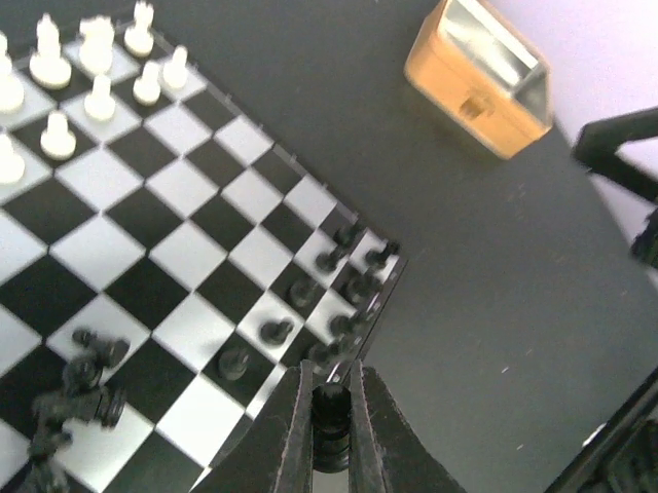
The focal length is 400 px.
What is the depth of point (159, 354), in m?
0.202
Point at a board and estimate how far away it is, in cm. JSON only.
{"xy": [168, 240], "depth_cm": 22.8}
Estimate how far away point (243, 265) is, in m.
0.246
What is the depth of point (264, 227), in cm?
26.5
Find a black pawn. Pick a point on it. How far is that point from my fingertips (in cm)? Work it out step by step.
Where the fingertips would meet: pixel (333, 388), depth ~ 9.6 cm
Black pawn: pixel (275, 333), depth ~ 22.8 cm
Forward = object depth - fingertip depth = 22.8 - 9.6 = 13.2 cm
Right of the fingertips ~ -3.2 cm
Down from the fingertips ~ 1.4 cm
Distance = sqrt(forward**2 + right**2 + down**2) = sqrt(13.2**2 + (-3.2)**2 + 1.4**2) = 13.7 cm
